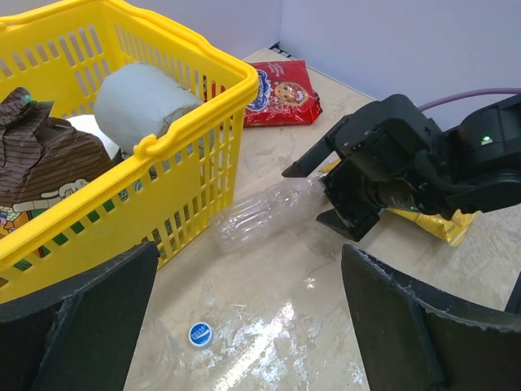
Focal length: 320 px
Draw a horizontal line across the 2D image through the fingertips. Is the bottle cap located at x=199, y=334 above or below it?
Below
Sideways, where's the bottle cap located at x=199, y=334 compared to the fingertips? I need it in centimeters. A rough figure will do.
7 cm to the left
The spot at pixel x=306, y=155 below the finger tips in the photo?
No
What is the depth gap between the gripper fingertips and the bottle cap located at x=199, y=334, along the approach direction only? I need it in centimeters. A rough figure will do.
About 6 cm
